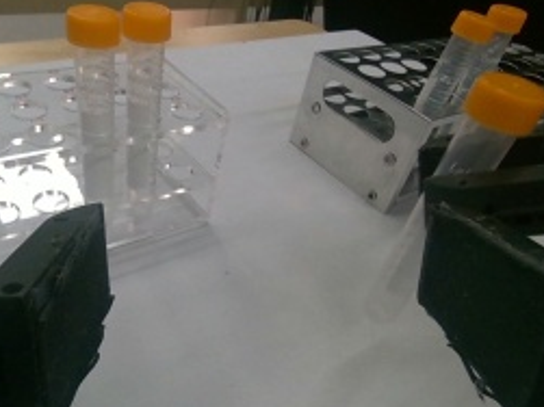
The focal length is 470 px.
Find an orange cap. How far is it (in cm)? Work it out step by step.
Position in the image: (506, 102)
Endpoints: (473, 86), (539, 119)
Span in pixels = √((539 − 473)² + (119 − 86)²) = 74 px
True span ≈ 2.0 cm
Depth = focal length × true span / span in pixels = 470 × 2.0 / 74 = 12.7 cm
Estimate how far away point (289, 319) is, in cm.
23.8
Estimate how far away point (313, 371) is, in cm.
21.6
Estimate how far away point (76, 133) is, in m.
0.209
